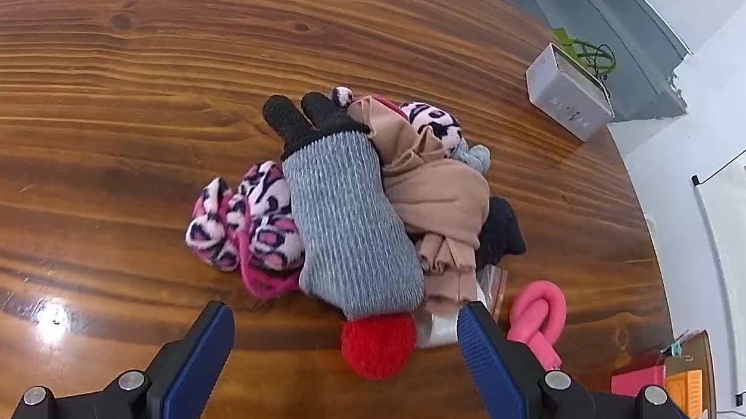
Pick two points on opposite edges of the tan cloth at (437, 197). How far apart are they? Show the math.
Real size ≈ 9.6 cm
Edges: (407, 121), (476, 292)
Apparent size = √((476 − 407)² + (292 − 121)²) = 184 px
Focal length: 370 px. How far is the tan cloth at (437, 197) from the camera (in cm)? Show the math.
Depth = focal length × real size ÷ apparent size = 370 × 9.6 ÷ 184 = 19.3 cm
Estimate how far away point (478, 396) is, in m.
0.21
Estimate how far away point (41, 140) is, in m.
0.19
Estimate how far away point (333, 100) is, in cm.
19.3
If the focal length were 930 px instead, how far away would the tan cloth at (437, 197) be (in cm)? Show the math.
Depth = focal length × real size ÷ apparent size = 930 × 9.6 ÷ 184 = 48.5 cm
